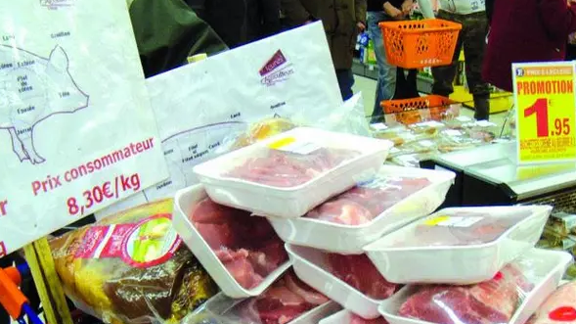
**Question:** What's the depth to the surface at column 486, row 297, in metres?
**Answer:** Approximately 1.371 m

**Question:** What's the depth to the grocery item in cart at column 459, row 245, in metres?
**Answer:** Approximately 1.382 m

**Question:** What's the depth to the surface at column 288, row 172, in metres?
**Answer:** Approximately 1.519 m

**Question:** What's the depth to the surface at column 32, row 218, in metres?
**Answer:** Approximately 1.560 m

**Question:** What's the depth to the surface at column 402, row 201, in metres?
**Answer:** Approximately 1.504 m

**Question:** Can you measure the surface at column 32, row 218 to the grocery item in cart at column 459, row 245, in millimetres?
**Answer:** Approximately 618 mm

